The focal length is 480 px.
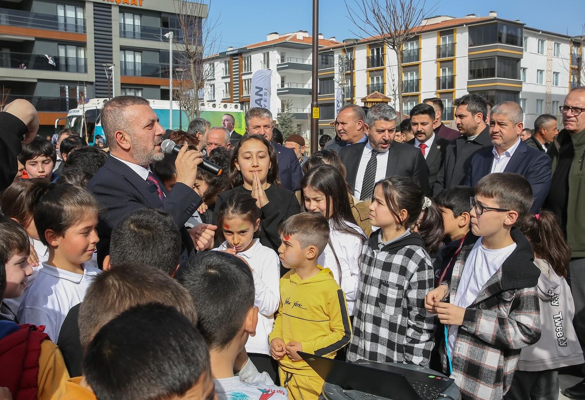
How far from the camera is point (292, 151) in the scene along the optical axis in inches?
222

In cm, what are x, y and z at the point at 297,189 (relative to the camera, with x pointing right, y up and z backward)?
(6, 13, -552)

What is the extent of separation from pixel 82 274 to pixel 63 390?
100cm

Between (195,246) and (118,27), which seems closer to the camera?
(195,246)

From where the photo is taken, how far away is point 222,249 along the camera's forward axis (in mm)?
3553

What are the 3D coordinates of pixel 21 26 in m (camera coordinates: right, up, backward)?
(-18.94, 12.14, -33.56)

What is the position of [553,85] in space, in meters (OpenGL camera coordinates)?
(27.78, 12.19, -51.16)

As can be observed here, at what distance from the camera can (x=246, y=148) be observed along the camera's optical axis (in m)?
4.16

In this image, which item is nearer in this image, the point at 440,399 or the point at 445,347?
the point at 440,399

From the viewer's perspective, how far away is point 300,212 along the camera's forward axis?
3627 mm

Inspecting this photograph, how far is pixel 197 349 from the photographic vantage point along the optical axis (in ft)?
4.12

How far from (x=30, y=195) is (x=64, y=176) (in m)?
0.98

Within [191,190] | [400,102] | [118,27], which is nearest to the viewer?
[191,190]

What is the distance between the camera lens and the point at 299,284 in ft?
10.9

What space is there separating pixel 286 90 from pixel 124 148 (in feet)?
188

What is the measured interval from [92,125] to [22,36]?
1623 cm

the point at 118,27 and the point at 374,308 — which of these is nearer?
the point at 374,308

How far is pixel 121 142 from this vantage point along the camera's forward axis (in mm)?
3121

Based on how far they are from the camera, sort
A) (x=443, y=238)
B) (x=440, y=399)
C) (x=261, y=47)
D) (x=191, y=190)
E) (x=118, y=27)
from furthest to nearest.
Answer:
(x=261, y=47) → (x=118, y=27) → (x=443, y=238) → (x=191, y=190) → (x=440, y=399)

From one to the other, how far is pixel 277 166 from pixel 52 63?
3549 cm

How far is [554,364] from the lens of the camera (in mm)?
3609

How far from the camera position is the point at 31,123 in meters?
2.51

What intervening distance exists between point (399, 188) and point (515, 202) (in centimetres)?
74
